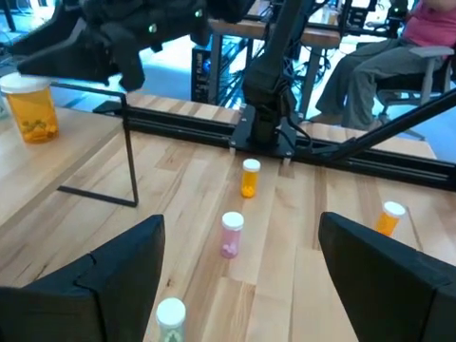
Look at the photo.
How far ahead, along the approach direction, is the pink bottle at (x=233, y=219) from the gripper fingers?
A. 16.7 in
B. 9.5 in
B. 9.5 in

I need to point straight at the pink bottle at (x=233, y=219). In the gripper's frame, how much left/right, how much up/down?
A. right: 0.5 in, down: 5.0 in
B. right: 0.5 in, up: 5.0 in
A. right: 0.5 in, down: 5.0 in

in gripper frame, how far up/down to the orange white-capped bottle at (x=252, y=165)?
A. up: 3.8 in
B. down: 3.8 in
B. down: 3.8 in

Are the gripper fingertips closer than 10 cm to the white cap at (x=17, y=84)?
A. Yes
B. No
B. No

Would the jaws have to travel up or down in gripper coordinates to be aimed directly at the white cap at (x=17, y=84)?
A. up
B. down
A. up

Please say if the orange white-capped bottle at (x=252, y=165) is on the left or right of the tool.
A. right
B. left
A. right

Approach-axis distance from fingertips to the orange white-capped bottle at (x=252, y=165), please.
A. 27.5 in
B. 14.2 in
B. 14.2 in

